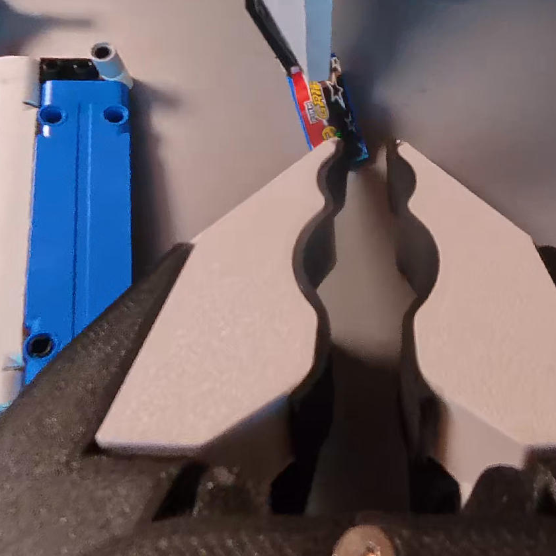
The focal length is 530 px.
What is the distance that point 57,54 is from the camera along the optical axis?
180 millimetres

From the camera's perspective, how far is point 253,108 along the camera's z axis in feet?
0.535

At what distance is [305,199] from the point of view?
0.107 metres

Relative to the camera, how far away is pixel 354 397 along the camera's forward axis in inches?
5.72

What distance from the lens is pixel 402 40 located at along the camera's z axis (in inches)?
6.12

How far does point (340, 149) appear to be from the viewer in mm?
123

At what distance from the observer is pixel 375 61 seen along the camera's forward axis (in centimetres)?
15.6

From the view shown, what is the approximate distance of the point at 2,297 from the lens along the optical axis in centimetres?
14.6
